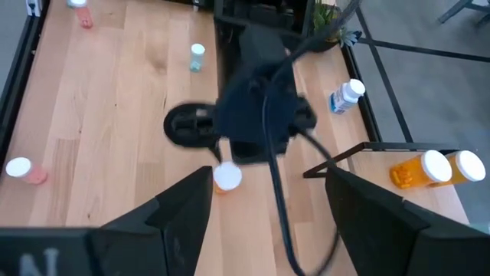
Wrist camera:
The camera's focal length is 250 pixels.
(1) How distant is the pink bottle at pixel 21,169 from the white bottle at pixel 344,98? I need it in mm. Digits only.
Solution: 593
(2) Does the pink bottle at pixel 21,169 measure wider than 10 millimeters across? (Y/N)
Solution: Y.
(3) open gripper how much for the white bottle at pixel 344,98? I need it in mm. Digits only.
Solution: 51
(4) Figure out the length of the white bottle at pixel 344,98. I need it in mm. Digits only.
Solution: 90
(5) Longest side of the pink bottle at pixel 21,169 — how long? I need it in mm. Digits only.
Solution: 58
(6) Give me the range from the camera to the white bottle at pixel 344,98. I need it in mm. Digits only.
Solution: 564
